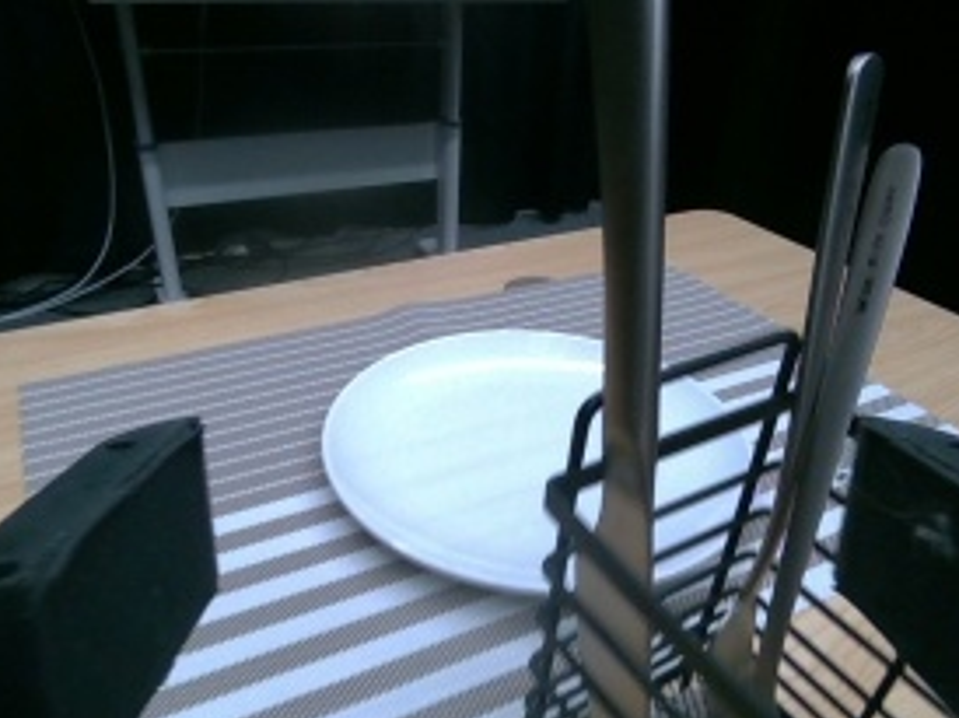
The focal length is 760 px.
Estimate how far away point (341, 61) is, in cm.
190.9
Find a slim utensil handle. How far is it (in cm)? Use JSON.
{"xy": [880, 236], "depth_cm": 16.6}
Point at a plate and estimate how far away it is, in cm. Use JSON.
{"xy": [449, 422], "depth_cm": 39.1}
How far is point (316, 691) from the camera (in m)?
0.262
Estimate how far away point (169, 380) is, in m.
0.423
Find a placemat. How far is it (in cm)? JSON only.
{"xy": [344, 684], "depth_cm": 26.5}
